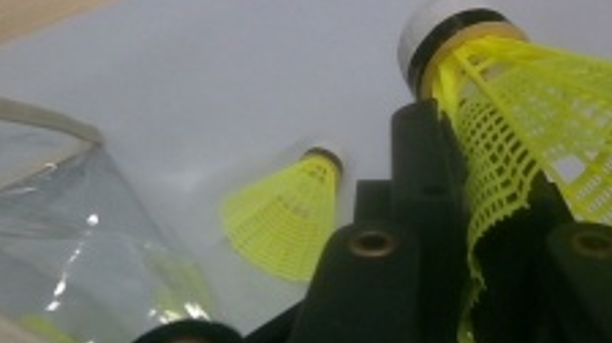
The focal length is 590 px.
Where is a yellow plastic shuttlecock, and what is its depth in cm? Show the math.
Position in the image: (278, 216)
Opposite edges: (242, 252), (336, 198)
Span in pixels = sqrt((336 - 242)^2 + (252 - 198)^2) = 108 px
Actual span ≈ 6.0 cm
Depth = focal length * actual span / span in pixels = 590 * 6.0 / 108 = 32.8 cm
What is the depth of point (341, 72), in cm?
40.3
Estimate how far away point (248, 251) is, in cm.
32.3
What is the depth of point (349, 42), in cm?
41.8
